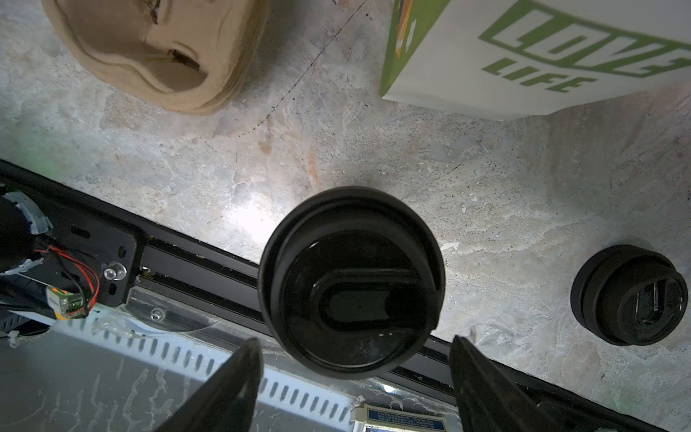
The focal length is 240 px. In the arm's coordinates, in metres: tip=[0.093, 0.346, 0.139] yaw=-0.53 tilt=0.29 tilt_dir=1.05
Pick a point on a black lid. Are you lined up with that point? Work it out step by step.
Black lid: at (351, 267)
Where the gripper would land: (352, 334)
Error right in the picture ≈ 0.000 m
Error up in the picture ≈ 0.028 m
Picture right, in the arm's axes = (cos(yaw), sin(yaw)) = (cos(-0.53), sin(-0.53)) = (0.863, -0.506)
Picture up, in the arm's axes = (-sin(yaw), cos(yaw)) = (0.506, 0.863)
Move = error right × picture right + error up × picture up = 0.000 × (0.863, -0.506) + 0.028 × (0.506, 0.863) = (0.014, 0.024) m
New position = tip + move = (0.093, 0.346) + (0.014, 0.024) = (0.107, 0.370) m
Length of the move = √(0.014² + 0.024²) = 0.028 m
Lined up (within 0.02 m)? 0.028 ≥ 0.02, so no
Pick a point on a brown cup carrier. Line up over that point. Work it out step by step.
Brown cup carrier: at (171, 50)
Where the gripper would land: (352, 334)
Error right in the picture ≈ -0.130 m
Error up in the picture ≈ 0.142 m
Picture right, in the arm's axes = (cos(yaw), sin(yaw)) = (cos(-0.53), sin(-0.53)) = (0.863, -0.506)
Picture up, in the arm's axes = (-sin(yaw), cos(yaw)) = (0.506, 0.863)
Move = error right × picture right + error up × picture up = -0.130 × (0.863, -0.506) + 0.142 × (0.506, 0.863) = (-0.040, 0.188) m
New position = tip + move = (0.093, 0.346) + (-0.040, 0.188) = (0.053, 0.534) m
Length of the move = √((-0.040)² + 0.188²) = 0.192 m
Lined up before the move (within 0.02 m)? 0.192 ≥ 0.02, so no
